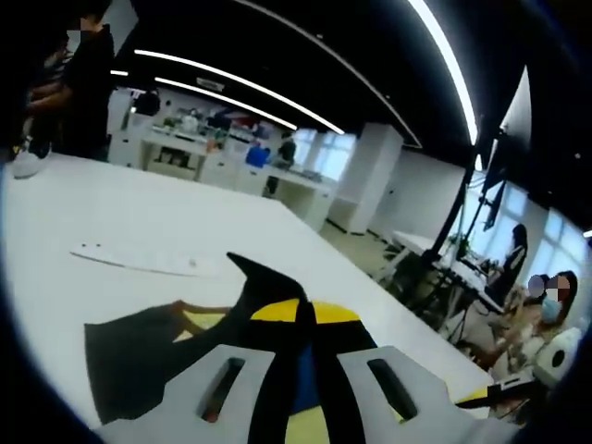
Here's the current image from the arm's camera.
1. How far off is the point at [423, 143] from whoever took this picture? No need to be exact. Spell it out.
Three hundred eighty-eight centimetres.
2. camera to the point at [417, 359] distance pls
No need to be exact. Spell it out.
Twenty-six centimetres.
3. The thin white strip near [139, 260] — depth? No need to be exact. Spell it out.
Twenty-four centimetres.
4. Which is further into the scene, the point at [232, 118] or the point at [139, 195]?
The point at [232, 118].
